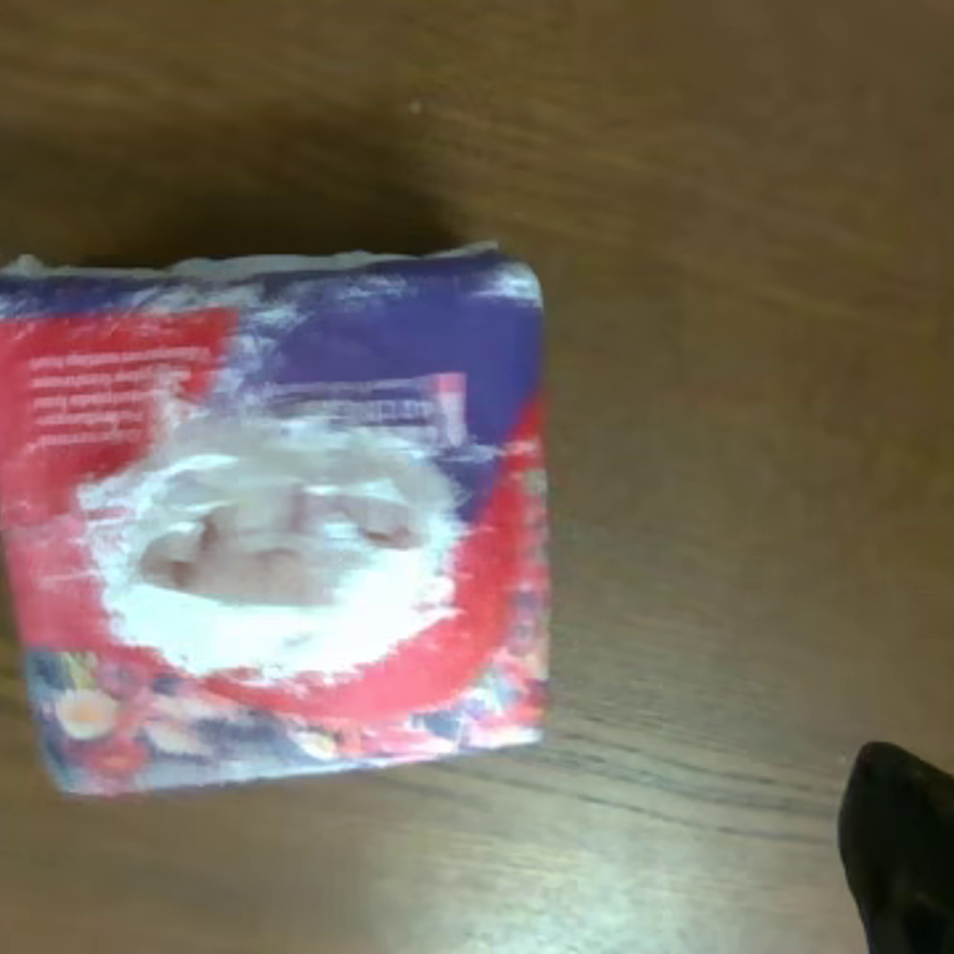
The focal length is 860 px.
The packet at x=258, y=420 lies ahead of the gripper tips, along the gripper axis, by 7.8 cm.
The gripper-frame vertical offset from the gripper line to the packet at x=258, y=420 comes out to 1.4 cm up.
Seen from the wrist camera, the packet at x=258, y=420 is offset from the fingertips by 2.7 cm to the left.
